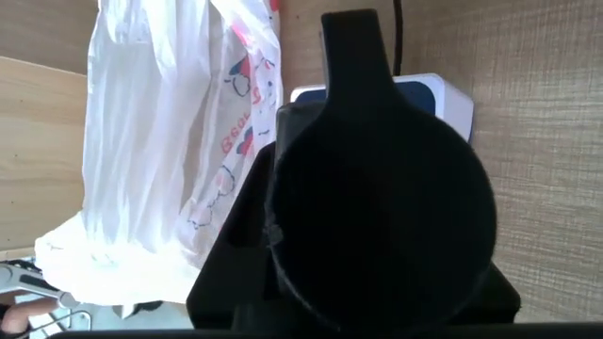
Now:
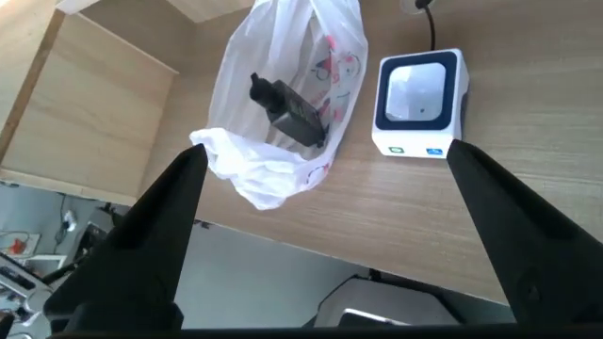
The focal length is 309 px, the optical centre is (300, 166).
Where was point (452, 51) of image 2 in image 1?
[425, 81]
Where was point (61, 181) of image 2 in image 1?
out of view
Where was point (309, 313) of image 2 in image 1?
hidden
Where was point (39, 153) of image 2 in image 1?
out of view
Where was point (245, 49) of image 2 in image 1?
[115, 66]
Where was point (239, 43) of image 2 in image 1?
[103, 59]
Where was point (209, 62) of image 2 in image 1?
hidden
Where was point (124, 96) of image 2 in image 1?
[27, 127]
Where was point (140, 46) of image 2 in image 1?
[25, 57]
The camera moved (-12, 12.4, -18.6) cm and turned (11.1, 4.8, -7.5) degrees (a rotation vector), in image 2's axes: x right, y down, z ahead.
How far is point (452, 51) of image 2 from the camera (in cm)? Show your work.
In image 1: (425, 81)
Lens distortion: small
Corrected for the turn = (425, 81) rotated by (-11.1, -4.8, 7.5) degrees = (398, 159)
Shift in y = 159 - 51 = 108 px
Pixels from centre = 159 - 166 = -7 px
Depth = (focal length * move down - pixels from centre * move ahead) / shift = (309 * 12.4 - (-7) * (-18.6)) / 108 = (3831.6 - 130.2) / 108 = 3701.4 / 108 = 34.3 cm
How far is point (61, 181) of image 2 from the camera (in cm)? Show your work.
In image 1: out of view, so can't triangulate
Estimated depth ≈ 61.1 cm
